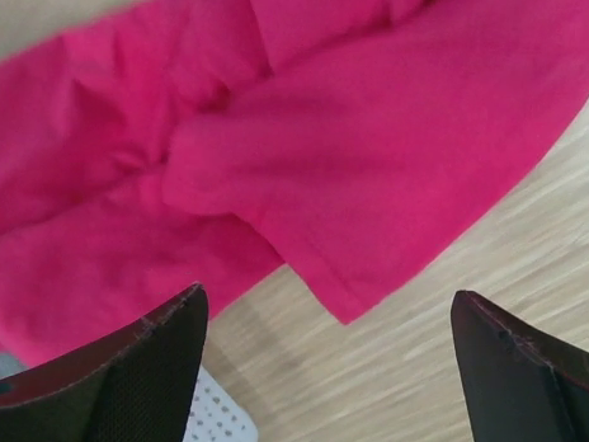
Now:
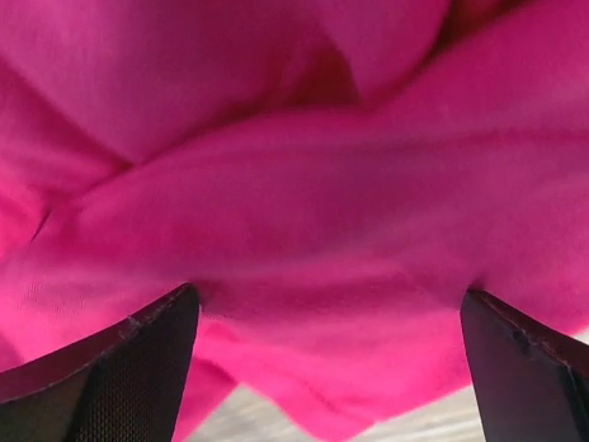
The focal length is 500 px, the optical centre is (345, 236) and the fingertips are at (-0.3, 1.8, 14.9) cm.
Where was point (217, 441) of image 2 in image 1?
[239, 365]
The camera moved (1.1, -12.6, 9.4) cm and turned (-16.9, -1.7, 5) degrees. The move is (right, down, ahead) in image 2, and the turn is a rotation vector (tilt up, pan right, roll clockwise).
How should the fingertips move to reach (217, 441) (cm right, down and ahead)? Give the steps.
Match in image 1: (239, 365)
Lens distortion: small
With the camera's turn undone = (239, 365) rotated by (16.9, 1.7, -5) degrees = (263, 222)
Parallax in y = 222 - 441 = -219 px
Pixels from centre = 222 - 236 = -14 px
Depth = (focal length · move down - pixels from centre · move ahead) / parallax = (500 · (-12.6) - (-14) · 9.4) / (-219) = (-6300 - (-131.6)) / (-219) = -6168.4 / (-219) = 28.2 cm
Right of the camera = (x - centre x) · depth / focal length = (217 - 345) · 28.2 / 500 = -7.2 cm
Down from the camera = (y - centre y) · depth / focal length = (441 - 236) · 28.2 / 500 = 11.6 cm
From the fingertips = (right, down, depth) - fingertips = (-7.2, 11.6, 28.2) - (-0.3, 1.8, 14.9) = (-6.9, 9.8, 13.3) cm
If I closed now, would that point be between the fingertips? no
